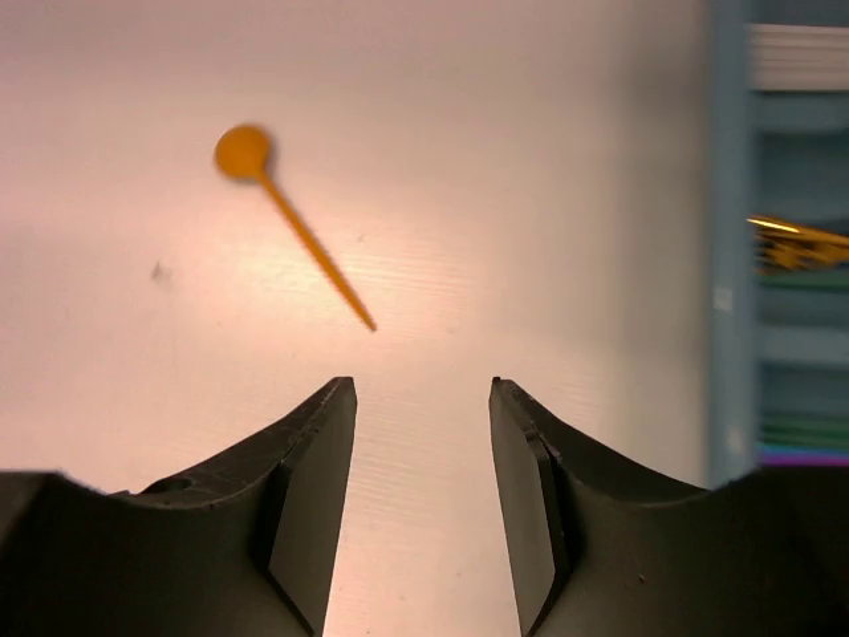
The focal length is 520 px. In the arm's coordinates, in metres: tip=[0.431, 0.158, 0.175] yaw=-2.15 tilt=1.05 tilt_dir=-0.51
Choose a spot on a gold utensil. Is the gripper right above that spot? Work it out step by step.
Gold utensil: pixel (796, 242)
Spot straight below the gripper: (457, 403)
Offset right in the picture ≈ 0.195 m
Offset up in the picture ≈ 0.089 m
Picture right, in the arm's axes = (cos(yaw), sin(yaw)) = (cos(-2.15), sin(-2.15)) = (-0.547, -0.837)
Picture up, in the arm's axes = (-sin(yaw), cos(yaw)) = (0.837, -0.547)
Move = offset right × picture right + offset up × picture up = 0.195 × (-0.547, -0.837) + 0.089 × (0.837, -0.547) = (-0.032, -0.212) m
New position = tip + move = (0.431, 0.158) + (-0.032, -0.212) = (0.399, -0.054) m
Length of the move = √((-0.032)² + (-0.212)²) = 0.214 m
Lined up (within 0.02 m)? 0.214 ≥ 0.02, so no
